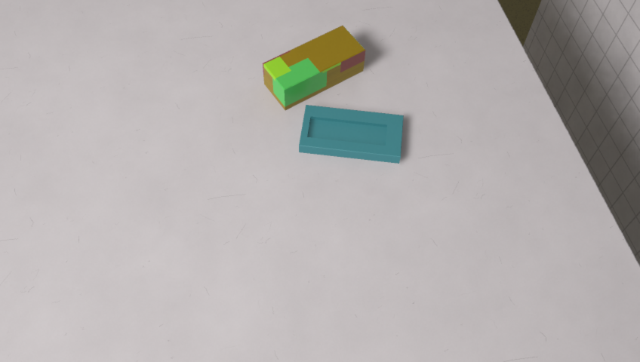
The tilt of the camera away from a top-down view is 32°.
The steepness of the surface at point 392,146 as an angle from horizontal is 0°.
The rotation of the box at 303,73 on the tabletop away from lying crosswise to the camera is 33°.
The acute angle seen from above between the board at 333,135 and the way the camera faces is 84°.
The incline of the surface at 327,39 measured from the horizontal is 0°.
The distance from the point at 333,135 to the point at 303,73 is 0.066m.
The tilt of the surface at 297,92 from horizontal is 90°.
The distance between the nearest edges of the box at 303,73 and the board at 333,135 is 0.011m.
